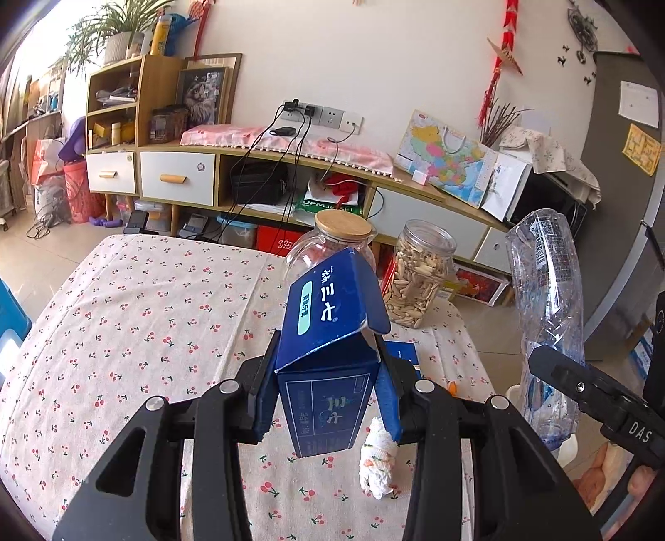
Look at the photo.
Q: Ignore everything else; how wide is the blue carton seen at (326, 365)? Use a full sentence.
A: The width across the blue carton seen at (326, 365) works out to 3.8 cm.
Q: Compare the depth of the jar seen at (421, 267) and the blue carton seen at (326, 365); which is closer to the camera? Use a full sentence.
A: From the camera's viewpoint, the closer of the jar seen at (421, 267) and the blue carton seen at (326, 365) is the blue carton.
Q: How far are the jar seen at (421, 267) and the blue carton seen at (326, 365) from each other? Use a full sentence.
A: As the crow flies, the jar seen at (421, 267) to the blue carton seen at (326, 365) is 29.5 cm.
